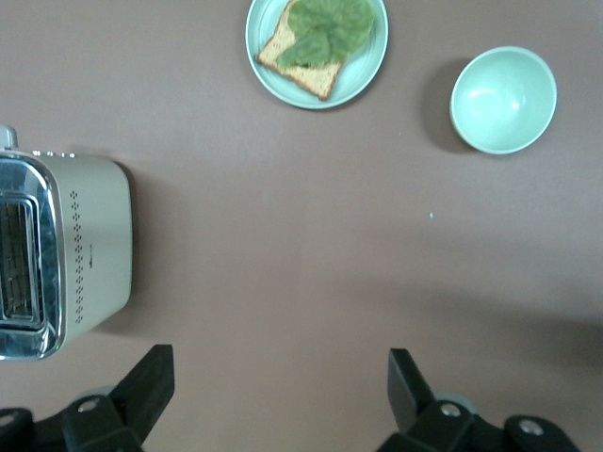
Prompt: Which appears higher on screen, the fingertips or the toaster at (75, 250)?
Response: In the 2D image, the toaster at (75, 250) appears higher than the fingertips.

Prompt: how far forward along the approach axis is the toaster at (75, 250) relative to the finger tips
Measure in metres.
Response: Close to 0.282 m.

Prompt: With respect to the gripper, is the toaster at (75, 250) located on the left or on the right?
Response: That's left.

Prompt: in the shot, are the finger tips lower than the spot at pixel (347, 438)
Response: No.

